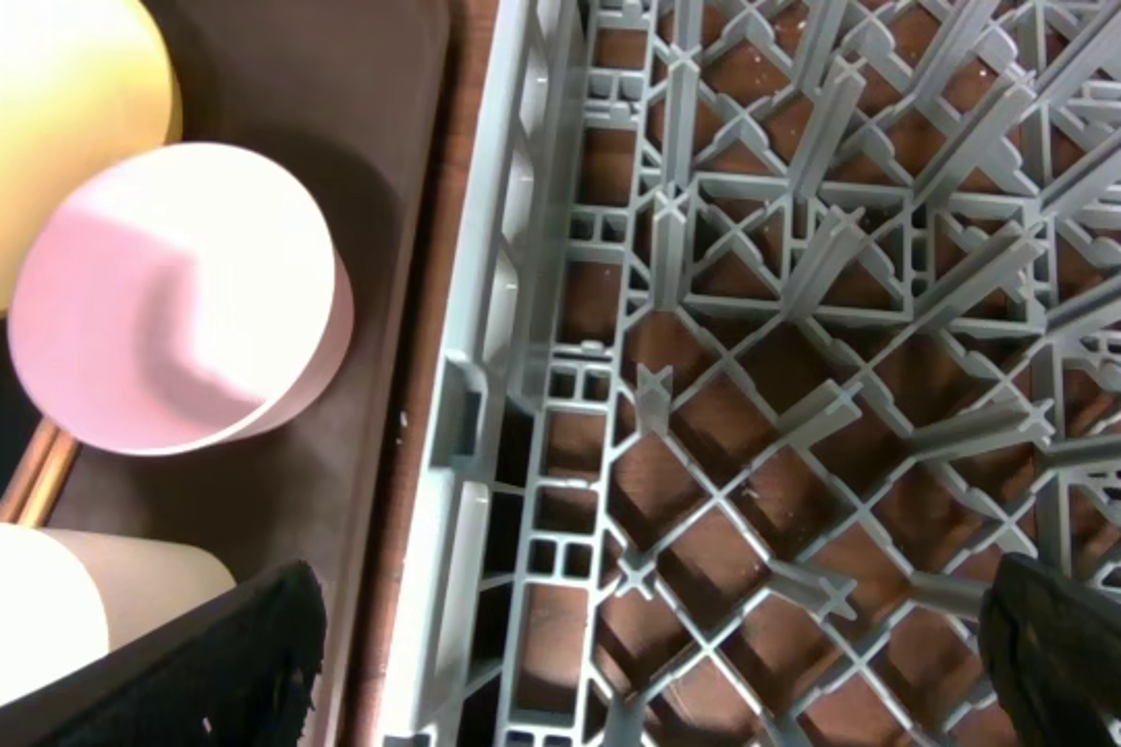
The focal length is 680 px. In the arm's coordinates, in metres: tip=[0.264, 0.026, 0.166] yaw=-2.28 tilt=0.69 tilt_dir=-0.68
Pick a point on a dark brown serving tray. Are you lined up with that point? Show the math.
Dark brown serving tray: pixel (308, 73)
Where the gripper would land if lowered vertically: (651, 577)
Gap right in the image ≈ -0.164 m
Gap up in the image ≈ 0.225 m
Image right, in the arm's axes = (cos(yaw), sin(yaw)) = (cos(-2.28), sin(-2.28)) = (-0.651, -0.759)
Image up, in the arm's axes = (-sin(yaw), cos(yaw)) = (0.759, -0.651)
Move = gap right × image right + gap up × image up = -0.164 × (-0.651, -0.759) + 0.225 × (0.759, -0.651) = (0.278, -0.022) m
New position = tip + move = (0.264, 0.026) + (0.278, -0.022) = (0.542, 0.004) m
Length of the move = √(0.278² + (-0.022)²) = 0.279 m
Lined up (within 0.02 m)? 0.279 ≥ 0.02, so no
